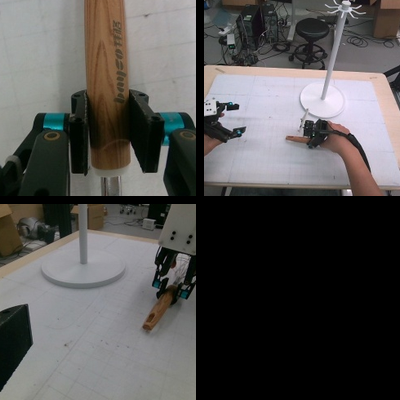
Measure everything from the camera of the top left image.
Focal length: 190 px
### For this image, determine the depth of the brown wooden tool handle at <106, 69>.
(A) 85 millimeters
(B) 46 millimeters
A

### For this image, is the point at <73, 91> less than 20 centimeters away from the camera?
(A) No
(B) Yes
B

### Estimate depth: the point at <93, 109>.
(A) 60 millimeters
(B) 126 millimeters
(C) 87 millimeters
C

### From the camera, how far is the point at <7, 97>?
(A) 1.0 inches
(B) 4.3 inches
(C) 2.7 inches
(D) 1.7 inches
B

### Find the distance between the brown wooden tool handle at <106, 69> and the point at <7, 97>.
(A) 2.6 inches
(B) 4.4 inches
A

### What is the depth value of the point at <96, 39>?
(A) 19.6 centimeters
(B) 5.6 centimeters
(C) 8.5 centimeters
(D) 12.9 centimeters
C

